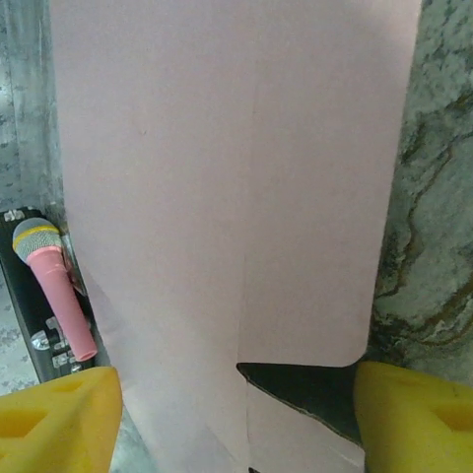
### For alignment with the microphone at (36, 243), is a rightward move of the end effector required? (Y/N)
N

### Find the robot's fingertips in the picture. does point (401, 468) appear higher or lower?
lower

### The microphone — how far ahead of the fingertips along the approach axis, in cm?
31.6 cm

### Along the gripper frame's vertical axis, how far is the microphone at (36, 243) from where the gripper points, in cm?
11.8 cm down

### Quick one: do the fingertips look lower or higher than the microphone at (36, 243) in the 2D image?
lower

